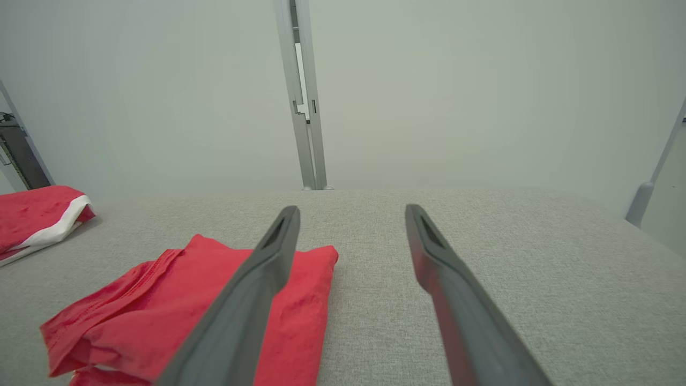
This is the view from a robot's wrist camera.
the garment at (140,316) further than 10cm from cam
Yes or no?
yes
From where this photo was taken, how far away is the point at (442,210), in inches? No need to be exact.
~16in
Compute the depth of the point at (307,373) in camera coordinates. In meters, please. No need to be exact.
~0.19m
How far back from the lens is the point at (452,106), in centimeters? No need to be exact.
~69cm
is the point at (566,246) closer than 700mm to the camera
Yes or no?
yes
